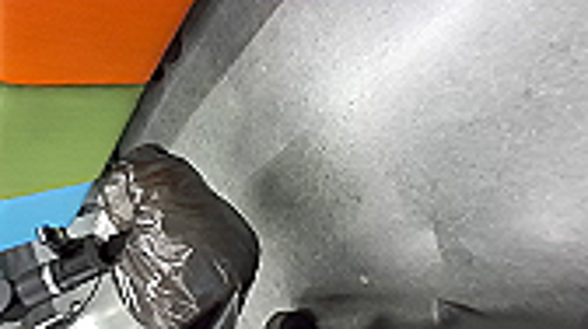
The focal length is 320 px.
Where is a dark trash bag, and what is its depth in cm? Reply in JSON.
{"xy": [183, 271], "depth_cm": 48.5}
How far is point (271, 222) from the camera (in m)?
0.797
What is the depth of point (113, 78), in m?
0.781
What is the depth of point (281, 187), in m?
0.752
